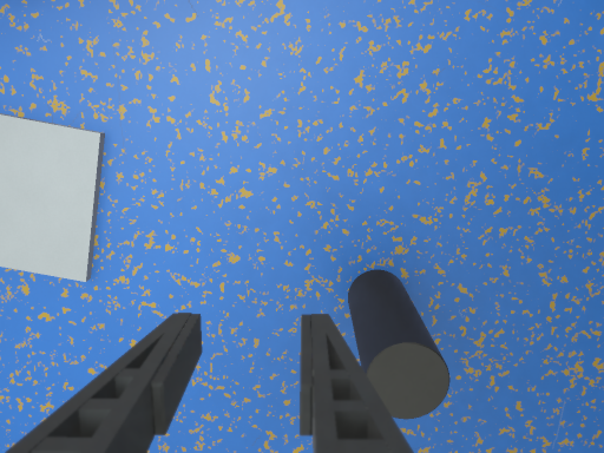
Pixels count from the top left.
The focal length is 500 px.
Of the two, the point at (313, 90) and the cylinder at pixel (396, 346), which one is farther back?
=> The point at (313, 90) is further away.
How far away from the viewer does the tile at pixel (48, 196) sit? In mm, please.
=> The depth is 203 mm.
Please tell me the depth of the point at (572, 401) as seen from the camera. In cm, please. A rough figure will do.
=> It's about 22 cm away.
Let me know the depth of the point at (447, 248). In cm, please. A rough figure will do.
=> Looks like 21 cm.
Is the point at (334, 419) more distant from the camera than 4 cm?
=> yep
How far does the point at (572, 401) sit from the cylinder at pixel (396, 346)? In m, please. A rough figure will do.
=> Around 0.13 m.
